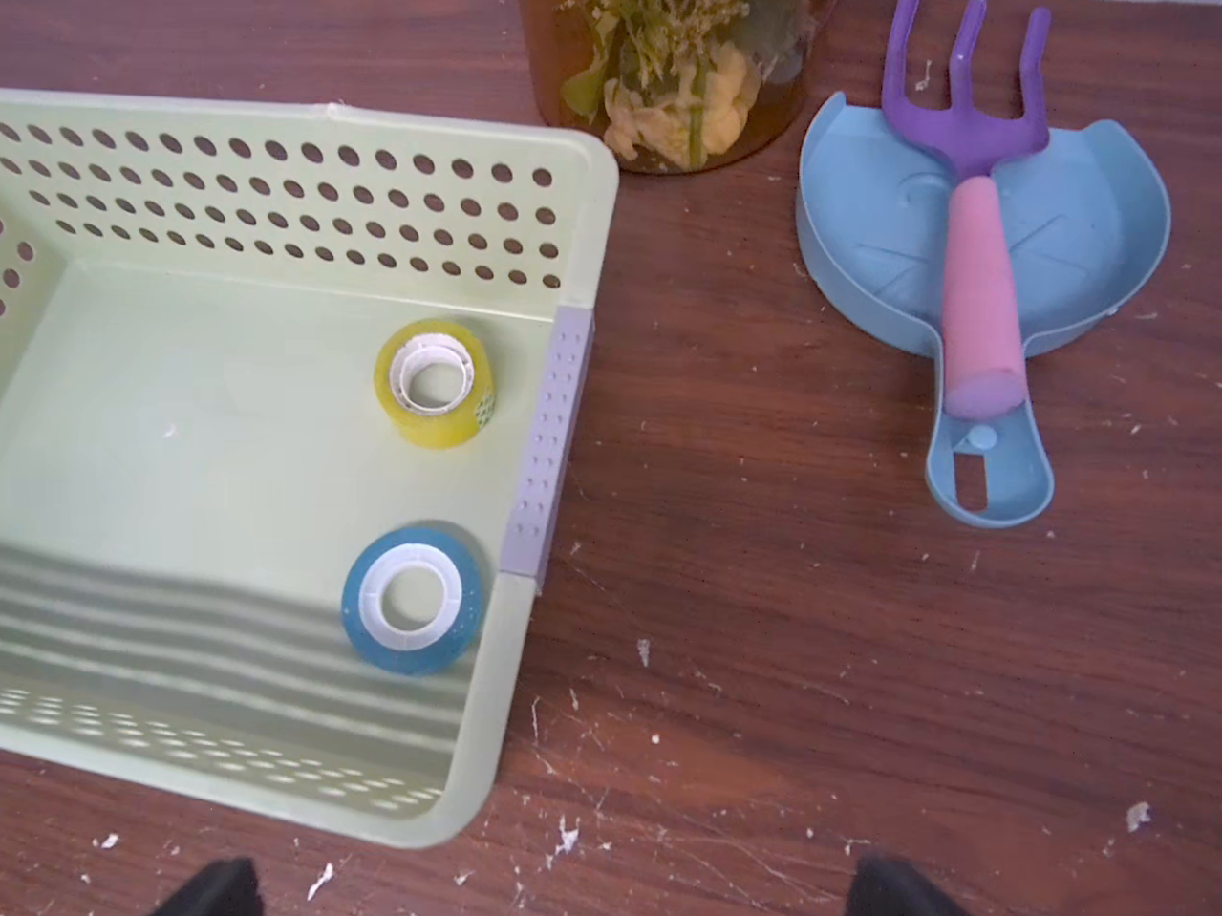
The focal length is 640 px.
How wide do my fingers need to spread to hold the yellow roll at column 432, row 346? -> Just about 4.8 cm.
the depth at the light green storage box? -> Close to 28.6 cm.
